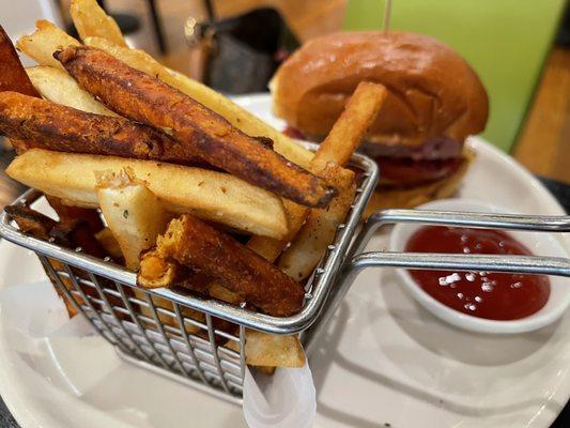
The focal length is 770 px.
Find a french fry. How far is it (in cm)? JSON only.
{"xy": [173, 78], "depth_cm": 25.7}
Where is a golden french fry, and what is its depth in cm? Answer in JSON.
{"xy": [160, 183], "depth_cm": 23.3}
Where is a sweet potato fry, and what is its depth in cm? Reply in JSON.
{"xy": [193, 124], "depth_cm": 22.3}
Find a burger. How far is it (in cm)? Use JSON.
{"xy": [404, 113], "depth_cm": 37.4}
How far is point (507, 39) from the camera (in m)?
0.490
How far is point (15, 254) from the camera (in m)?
0.330
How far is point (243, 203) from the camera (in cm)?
22.7
